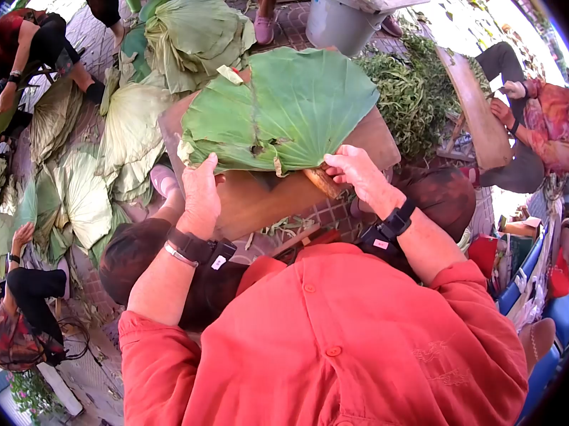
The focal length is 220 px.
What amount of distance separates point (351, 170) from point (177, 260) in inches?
11.58

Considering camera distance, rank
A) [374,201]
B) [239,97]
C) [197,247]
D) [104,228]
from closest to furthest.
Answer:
[197,247] → [374,201] → [239,97] → [104,228]

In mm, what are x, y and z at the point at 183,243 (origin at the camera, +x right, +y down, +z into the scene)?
(-141, 44, 282)

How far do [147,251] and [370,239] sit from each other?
1.219 ft

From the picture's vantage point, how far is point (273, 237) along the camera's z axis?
0.717m

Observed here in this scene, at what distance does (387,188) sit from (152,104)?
2.390 feet

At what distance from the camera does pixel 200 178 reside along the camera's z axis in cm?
31.0

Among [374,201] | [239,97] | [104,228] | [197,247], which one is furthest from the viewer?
[104,228]

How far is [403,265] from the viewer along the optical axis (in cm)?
34.9

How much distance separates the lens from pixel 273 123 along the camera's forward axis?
40.0 centimetres

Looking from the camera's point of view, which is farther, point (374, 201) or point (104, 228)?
point (104, 228)

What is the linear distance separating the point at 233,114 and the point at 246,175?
0.130 m

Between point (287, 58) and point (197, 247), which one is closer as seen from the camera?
point (197, 247)

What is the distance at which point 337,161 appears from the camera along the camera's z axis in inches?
13.90

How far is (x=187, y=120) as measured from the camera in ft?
1.298

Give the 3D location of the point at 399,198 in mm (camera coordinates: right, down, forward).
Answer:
(178, -21, 304)

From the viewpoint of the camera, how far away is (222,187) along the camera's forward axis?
1.389 ft

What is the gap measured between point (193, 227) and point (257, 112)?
10.28 inches

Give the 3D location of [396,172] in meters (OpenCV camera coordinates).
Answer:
(0.417, -0.147, 0.730)

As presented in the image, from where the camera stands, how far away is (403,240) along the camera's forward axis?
12.25 inches

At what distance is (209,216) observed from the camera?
0.312 m

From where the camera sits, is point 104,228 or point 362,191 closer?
point 362,191

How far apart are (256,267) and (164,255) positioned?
18.1cm
